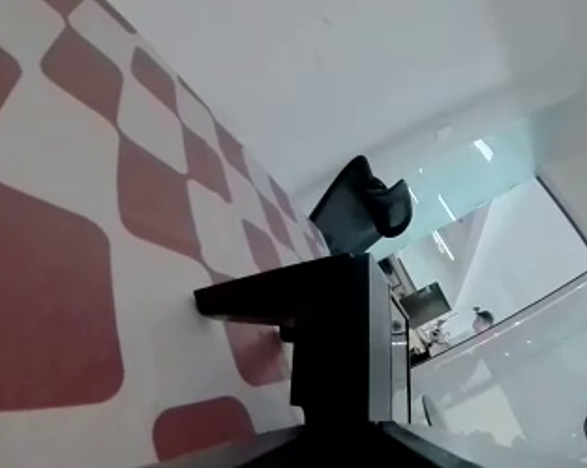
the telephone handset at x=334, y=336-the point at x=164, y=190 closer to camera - the telephone handset at x=334, y=336
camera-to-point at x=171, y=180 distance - 216 millimetres
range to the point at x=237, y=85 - 924 millimetres
